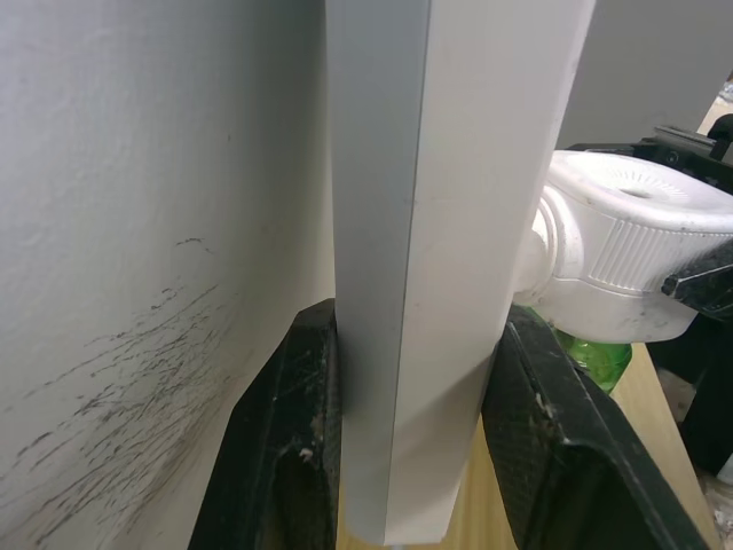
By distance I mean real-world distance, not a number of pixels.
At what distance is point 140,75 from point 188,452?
0.080 metres

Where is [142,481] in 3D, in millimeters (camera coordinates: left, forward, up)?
(45, 89, -42)

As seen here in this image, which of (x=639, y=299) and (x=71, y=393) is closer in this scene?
(x=71, y=393)

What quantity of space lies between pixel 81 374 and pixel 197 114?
1.78 inches

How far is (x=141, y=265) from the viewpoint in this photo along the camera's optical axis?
0.240 feet

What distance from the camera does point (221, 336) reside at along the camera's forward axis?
0.101 meters

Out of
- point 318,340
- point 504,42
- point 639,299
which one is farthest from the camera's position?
point 639,299

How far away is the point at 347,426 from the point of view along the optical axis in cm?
8.8

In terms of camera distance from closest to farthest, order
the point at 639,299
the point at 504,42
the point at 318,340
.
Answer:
the point at 504,42
the point at 318,340
the point at 639,299

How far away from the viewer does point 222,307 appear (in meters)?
0.098

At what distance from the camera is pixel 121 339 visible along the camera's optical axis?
0.074 m

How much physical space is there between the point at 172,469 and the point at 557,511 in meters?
0.079

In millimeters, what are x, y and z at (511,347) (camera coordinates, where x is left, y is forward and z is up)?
(-23, 73, -12)

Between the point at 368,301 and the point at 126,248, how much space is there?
0.126ft

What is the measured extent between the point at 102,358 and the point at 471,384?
2.41 inches

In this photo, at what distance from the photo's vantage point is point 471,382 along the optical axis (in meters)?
0.079

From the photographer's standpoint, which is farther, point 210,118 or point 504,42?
point 210,118

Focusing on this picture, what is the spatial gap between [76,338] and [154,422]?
2.9 cm

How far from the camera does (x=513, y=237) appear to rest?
0.216 ft

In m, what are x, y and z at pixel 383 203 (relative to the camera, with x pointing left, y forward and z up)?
(-0.002, 0.063, 0.010)

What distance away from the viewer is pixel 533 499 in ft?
0.208

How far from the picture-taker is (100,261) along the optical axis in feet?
0.216

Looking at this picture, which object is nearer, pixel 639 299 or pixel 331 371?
pixel 331 371
